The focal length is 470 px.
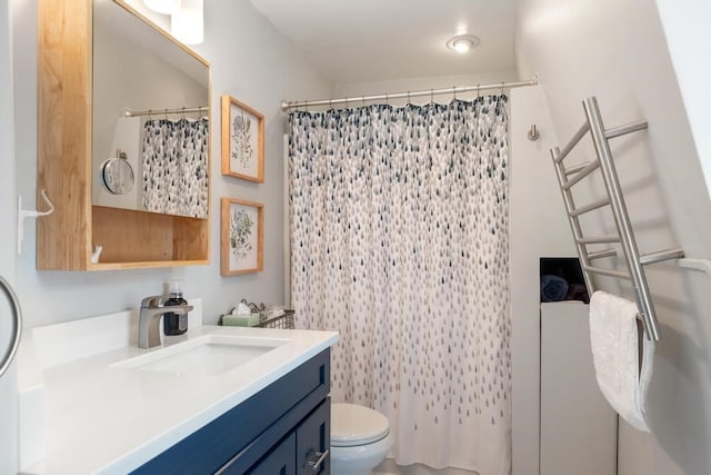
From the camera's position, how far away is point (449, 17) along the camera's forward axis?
7.90ft

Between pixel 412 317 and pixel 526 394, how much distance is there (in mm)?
618

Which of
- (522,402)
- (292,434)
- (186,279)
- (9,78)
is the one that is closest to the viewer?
(9,78)

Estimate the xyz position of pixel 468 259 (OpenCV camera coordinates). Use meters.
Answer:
(0.55, 0.11, 2.26)

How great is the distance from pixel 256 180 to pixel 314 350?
1041 millimetres

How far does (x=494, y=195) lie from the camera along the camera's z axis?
86.8 inches

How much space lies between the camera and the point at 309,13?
7.74 ft

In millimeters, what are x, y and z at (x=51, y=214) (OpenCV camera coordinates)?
(-784, -60, 1201)

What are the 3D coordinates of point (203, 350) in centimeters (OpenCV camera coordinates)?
(-52, 39, 160)

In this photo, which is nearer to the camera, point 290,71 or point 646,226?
point 646,226

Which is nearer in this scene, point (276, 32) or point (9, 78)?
point (9, 78)

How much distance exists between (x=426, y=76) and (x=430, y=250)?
1.56m

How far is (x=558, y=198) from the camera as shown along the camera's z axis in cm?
204

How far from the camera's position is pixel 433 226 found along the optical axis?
2297 mm

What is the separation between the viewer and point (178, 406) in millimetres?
905

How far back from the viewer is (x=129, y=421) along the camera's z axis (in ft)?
2.73

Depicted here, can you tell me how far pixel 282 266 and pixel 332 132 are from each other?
77 centimetres

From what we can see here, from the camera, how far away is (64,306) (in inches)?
49.5

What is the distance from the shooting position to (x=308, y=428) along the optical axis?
1.44 meters

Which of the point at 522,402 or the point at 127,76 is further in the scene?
the point at 522,402

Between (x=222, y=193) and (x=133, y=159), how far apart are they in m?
0.62

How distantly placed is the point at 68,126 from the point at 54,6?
322mm

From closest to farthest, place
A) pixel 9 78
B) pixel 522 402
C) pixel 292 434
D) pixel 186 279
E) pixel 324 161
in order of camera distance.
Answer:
pixel 9 78 < pixel 292 434 < pixel 186 279 < pixel 522 402 < pixel 324 161
